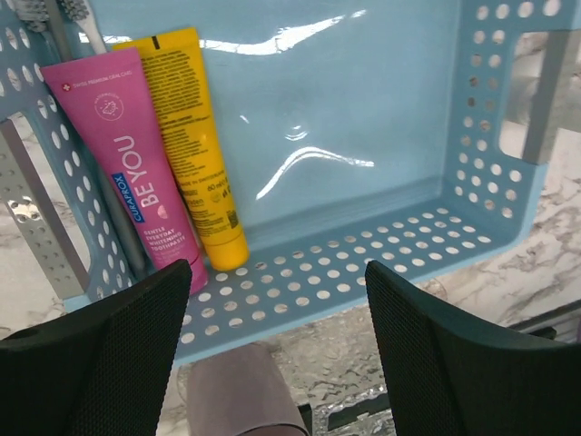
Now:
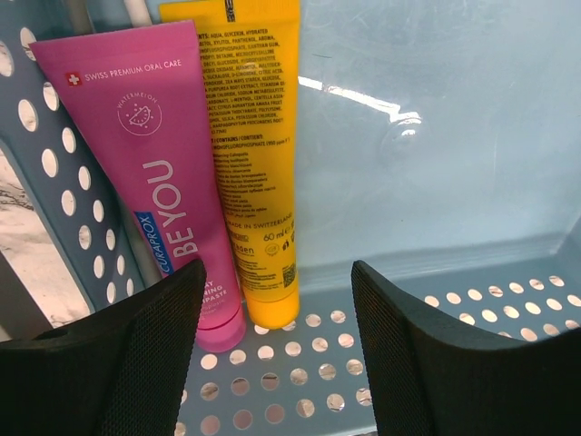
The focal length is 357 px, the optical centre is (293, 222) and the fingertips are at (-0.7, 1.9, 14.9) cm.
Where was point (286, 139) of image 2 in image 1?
[208, 116]
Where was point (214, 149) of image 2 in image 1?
[162, 130]
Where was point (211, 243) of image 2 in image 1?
[168, 195]
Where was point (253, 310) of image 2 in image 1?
[211, 255]
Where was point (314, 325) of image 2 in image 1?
[262, 268]
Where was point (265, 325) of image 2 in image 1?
[223, 268]
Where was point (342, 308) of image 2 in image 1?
[283, 254]
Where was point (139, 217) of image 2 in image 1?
[114, 178]
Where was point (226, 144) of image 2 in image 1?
[169, 126]
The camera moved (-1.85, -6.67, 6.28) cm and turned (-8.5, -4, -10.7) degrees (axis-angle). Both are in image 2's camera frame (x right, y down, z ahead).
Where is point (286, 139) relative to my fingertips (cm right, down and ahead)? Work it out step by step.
Same point in image 1: (208, 116)
Lens distortion: small
Without the rotation = (208, 116) rotated by (8.5, 4, 10.7) degrees = (257, 45)
Parallax in y = 45 - 139 = -94 px
Pixels from centre = 45 - 222 = -177 px
Depth = (focal length · move down - pixels from centre · move ahead) / parallax = (357 · (-6.67) - (-177) · 6.28) / (-94) = (-2381.19 - (-1111.56)) / (-94) = -1269.63 / (-94) = 13.5 cm
Right of the camera = (x - centre x) · depth / focal length = (286 - 293) · 13.5 / 357 = -0.3 cm
Down from the camera = (y - centre y) · depth / focal length = (139 - 222) · 13.5 / 357 = -3.1 cm
From the fingertips = (right, down, depth) - fingertips = (-0.3, -3.1, 13.5) - (-0.7, 1.9, 14.9) = (0.4, -5.0, -1.4) cm
If I closed now, would that point be between the fingertips? no
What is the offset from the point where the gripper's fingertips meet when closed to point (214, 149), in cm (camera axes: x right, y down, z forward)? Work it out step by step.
Same point in image 1: (162, 130)
Lens distortion: small
Without the rotation = (162, 130) rotated by (8.5, 4, 10.7) degrees = (208, 52)
Parallax in y = 52 - 149 = -97 px
Pixels from centre = 52 - 222 = -170 px
Depth = (focal length · move down - pixels from centre · move ahead) / parallax = (357 · (-6.67) - (-170) · 6.28) / (-97) = (-2381.19 - (-1067.6)) / (-97) = -1313.59 / (-97) = 13.5 cm
Right of the camera = (x - centre x) · depth / focal length = (214 - 293) · 13.5 / 357 = -3.0 cm
Down from the camera = (y - centre y) · depth / focal length = (149 - 222) · 13.5 / 357 = -2.8 cm
From the fingertips = (right, down, depth) - fingertips = (-3.0, -2.8, 13.5) - (-0.7, 1.9, 14.9) = (-2.3, -4.7, -1.4) cm
If I closed now, would that point be between the fingertips? no
